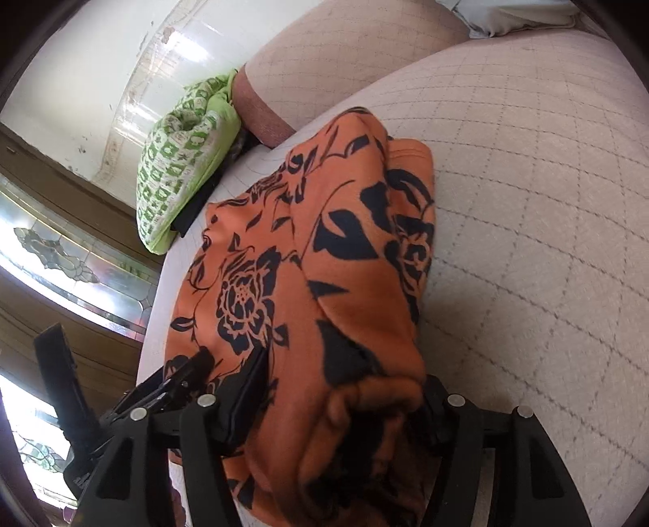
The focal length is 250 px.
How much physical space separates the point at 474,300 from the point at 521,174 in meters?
0.092

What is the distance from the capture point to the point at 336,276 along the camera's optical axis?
83mm

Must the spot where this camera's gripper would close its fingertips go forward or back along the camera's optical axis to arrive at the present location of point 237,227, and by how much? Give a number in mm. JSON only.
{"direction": "forward", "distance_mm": 81}

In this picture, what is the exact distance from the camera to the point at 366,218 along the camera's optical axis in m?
0.087

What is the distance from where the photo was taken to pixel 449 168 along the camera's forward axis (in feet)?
0.493

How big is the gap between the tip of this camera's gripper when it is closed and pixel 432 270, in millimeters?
73

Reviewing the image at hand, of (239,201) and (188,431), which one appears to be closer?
(188,431)

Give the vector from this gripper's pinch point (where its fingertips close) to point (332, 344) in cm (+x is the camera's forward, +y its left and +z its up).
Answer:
(-5.6, 0.0, 1.8)

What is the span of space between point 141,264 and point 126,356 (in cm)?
45.2

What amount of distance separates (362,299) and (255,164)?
0.524 meters

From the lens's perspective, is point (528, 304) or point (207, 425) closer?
point (207, 425)

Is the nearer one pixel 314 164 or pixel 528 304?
pixel 528 304

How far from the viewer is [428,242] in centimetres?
12.8

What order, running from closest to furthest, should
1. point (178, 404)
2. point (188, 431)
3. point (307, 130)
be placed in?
1. point (188, 431)
2. point (178, 404)
3. point (307, 130)

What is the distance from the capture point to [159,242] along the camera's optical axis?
2.080 feet

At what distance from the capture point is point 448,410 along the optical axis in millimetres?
70

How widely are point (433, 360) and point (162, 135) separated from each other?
57.1 cm

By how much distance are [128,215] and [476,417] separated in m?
1.425

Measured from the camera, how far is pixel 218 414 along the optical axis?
0.071 meters

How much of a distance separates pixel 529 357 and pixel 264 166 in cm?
50.8

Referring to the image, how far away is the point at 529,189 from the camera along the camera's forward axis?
0.104m

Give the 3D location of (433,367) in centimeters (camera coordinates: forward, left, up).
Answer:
(11.1, -5.2, -4.1)

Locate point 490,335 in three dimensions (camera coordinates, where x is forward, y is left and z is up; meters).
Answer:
(0.097, -0.076, -0.024)

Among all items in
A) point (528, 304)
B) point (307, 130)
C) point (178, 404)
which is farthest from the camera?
point (307, 130)

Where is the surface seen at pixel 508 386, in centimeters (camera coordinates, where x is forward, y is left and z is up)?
(8.2, -7.9, -4.5)

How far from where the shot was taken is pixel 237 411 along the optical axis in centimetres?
7.2

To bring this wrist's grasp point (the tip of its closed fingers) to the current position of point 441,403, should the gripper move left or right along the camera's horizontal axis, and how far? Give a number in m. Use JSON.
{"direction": "right", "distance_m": 0.039}
